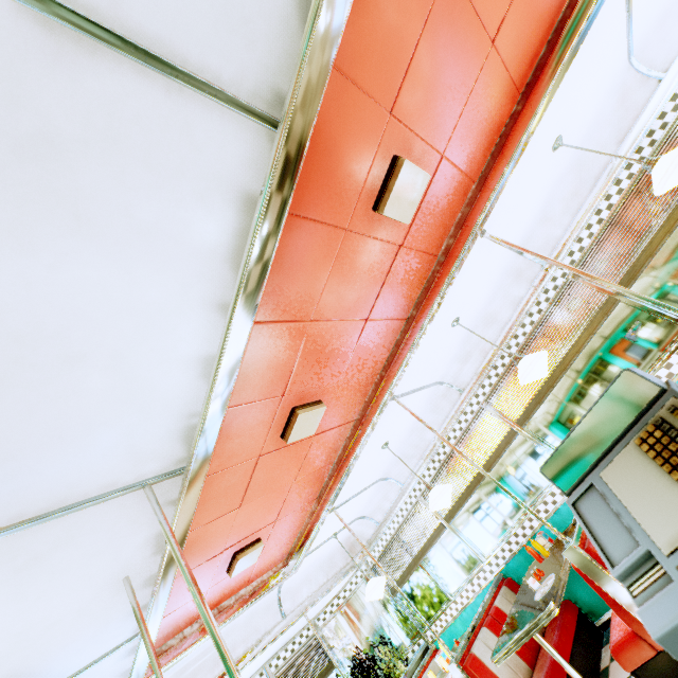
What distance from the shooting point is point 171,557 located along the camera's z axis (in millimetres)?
2436

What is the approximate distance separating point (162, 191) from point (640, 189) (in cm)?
466

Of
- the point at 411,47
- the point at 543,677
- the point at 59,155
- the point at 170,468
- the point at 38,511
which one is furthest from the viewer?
the point at 543,677

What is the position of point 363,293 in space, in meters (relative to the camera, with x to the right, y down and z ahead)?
(0.20, -0.35, 2.67)

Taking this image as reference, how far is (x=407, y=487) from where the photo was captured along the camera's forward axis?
5609mm

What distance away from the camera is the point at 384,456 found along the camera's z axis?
5.07 metres

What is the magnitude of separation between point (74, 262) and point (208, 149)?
62 centimetres

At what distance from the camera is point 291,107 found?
1.30 metres

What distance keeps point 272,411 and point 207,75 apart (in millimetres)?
2123

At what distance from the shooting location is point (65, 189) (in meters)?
1.06

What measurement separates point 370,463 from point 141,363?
3883mm

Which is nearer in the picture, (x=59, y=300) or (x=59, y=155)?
(x=59, y=155)

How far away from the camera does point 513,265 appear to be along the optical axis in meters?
4.23

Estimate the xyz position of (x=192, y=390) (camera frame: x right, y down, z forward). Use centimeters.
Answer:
(-80, 28, 185)

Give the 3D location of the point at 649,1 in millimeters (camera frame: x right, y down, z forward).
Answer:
(2755, -2990, 3004)

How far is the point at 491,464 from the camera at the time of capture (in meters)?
4.79

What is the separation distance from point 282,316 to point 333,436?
1998 mm

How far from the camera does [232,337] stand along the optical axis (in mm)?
1715

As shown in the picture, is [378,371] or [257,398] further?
[378,371]

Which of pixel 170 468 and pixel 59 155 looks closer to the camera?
pixel 59 155

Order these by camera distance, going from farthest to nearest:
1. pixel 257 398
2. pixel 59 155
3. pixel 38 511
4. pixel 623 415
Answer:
pixel 257 398
pixel 38 511
pixel 59 155
pixel 623 415

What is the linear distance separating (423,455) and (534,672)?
8.43 ft

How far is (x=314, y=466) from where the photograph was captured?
3814mm
